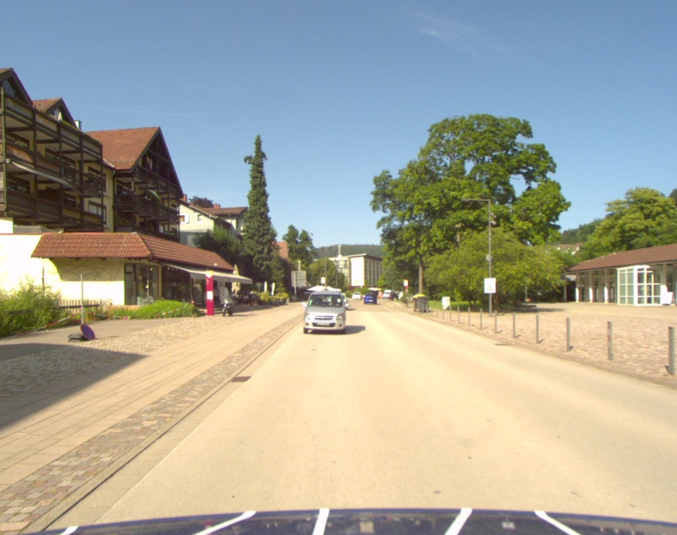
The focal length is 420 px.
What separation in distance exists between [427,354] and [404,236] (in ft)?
160

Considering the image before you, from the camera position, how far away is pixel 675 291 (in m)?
32.9

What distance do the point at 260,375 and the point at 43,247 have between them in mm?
20602

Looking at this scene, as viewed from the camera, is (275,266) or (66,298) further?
(275,266)

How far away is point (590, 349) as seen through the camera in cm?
1187

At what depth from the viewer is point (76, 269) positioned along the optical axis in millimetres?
23584

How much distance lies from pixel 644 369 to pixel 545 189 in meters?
34.4

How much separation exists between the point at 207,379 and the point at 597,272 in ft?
167

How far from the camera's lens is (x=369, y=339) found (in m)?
14.4

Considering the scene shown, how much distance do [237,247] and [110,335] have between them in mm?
38005

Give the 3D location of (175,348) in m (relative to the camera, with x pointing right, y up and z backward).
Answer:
(-4.90, -2.42, -12.21)

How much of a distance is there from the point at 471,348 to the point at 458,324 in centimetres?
877

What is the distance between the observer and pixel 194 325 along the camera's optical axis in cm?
1873

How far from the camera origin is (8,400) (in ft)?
20.8

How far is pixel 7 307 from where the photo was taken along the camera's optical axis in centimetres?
1611

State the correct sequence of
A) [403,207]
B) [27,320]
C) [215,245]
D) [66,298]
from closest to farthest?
[27,320]
[66,298]
[215,245]
[403,207]

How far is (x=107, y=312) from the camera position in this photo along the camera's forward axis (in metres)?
22.5

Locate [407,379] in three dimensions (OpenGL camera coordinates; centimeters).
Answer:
(129, -214, -790)

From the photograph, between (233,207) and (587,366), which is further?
(233,207)

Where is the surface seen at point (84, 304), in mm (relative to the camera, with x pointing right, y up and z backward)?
(-13223, -1931, -21238)

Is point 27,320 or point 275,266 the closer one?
point 27,320

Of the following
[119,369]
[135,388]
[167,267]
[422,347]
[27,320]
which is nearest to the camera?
[135,388]

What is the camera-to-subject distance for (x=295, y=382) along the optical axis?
8086 mm
